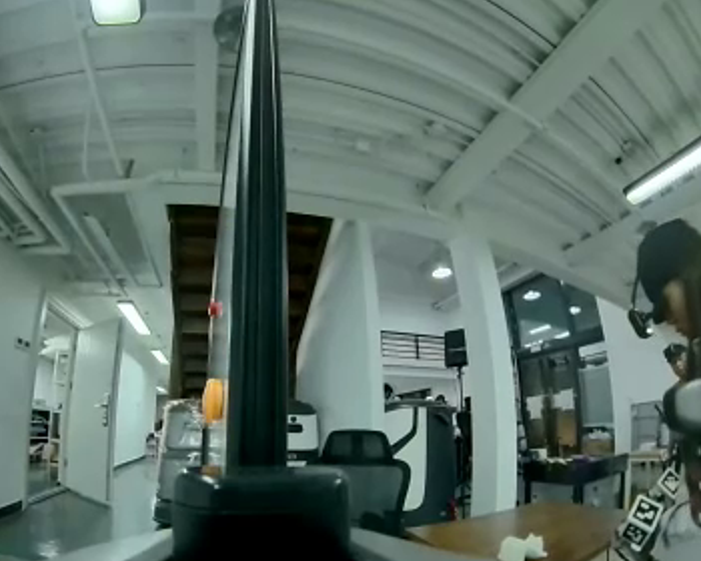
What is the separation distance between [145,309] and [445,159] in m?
3.41

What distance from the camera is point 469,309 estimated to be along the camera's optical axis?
245.3 cm

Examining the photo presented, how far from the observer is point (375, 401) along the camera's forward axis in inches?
74.05

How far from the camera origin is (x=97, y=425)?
2227 mm

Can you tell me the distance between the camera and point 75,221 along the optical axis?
1682 millimetres

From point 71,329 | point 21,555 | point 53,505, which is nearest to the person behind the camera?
point 21,555

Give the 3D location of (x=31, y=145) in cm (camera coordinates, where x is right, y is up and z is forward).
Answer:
(-196.8, 112.3, 132.6)

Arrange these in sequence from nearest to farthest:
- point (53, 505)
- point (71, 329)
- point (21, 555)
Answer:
point (21, 555)
point (53, 505)
point (71, 329)

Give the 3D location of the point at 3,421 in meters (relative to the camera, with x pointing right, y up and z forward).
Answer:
(-2.739, -0.976, 1.182)

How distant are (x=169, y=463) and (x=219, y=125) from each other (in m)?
2.53

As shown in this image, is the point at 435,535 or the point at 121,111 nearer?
the point at 435,535

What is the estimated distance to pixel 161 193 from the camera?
1.81 metres

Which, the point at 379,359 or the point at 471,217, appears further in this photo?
the point at 471,217

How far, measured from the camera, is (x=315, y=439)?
217.7 centimetres

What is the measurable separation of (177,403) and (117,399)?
1.27m

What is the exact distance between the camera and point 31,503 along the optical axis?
1.23m

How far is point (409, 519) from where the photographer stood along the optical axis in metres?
1.82

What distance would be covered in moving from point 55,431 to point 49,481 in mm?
670

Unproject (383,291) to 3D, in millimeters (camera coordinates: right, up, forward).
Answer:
(387, -124, 3734)

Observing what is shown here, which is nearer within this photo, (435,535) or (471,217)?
(435,535)

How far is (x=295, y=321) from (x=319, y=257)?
0.70 meters

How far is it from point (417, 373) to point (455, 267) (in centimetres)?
188.3

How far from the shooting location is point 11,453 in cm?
117.5
